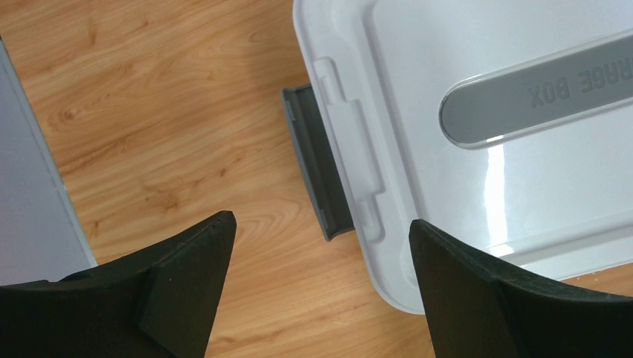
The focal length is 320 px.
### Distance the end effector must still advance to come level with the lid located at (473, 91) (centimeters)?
6.4 centimeters.

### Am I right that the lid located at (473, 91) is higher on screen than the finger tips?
Yes.

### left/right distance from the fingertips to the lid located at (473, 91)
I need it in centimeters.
7.9 centimeters right.

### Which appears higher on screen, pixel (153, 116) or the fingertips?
Pixel (153, 116).

